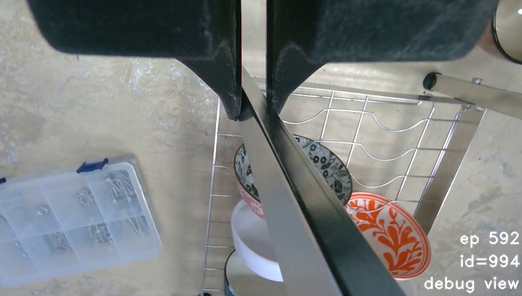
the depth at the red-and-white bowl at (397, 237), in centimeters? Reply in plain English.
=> 34.6 centimeters.
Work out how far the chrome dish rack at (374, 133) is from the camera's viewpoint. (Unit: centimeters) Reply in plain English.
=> It's 38.1 centimeters away.
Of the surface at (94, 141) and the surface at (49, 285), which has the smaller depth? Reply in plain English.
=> The surface at (94, 141), by the look of it.
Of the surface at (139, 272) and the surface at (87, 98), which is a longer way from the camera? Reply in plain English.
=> Farther: the surface at (139, 272)
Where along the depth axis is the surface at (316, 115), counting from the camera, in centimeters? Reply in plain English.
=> About 35.6 centimeters.
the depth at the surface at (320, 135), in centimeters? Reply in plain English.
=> That's 36.9 centimeters.
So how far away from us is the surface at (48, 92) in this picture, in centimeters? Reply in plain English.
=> I'd estimate 29.6 centimeters.
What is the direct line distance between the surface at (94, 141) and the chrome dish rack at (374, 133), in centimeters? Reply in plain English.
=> Somewhere around 35.5 centimeters.
